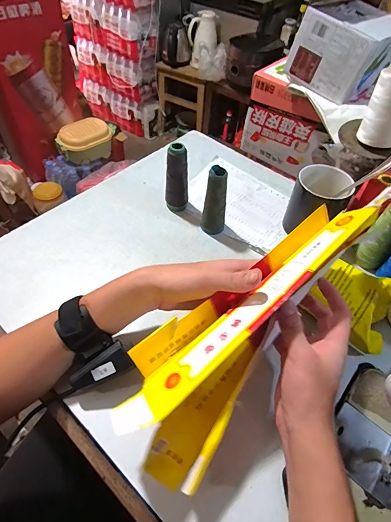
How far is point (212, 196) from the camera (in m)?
0.468
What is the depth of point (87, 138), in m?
1.346
